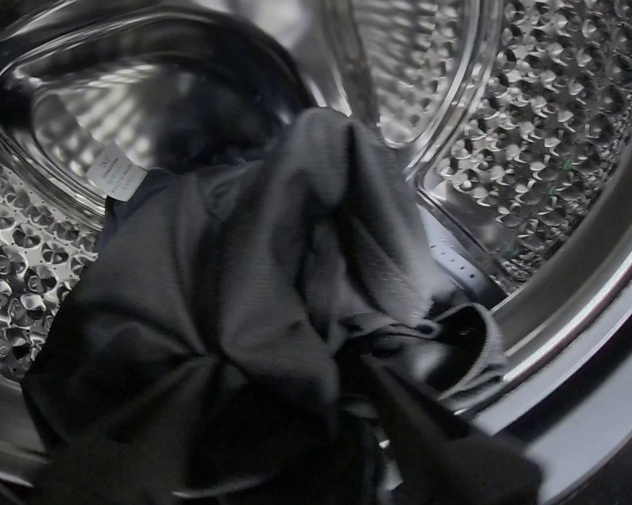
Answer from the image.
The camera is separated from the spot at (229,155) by 9.4in.
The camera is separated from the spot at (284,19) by 5.2in.
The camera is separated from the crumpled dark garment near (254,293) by 3.2in.
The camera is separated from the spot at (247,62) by 5.9in.
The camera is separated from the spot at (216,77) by 6.3in.
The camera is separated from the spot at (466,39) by 8.3in.
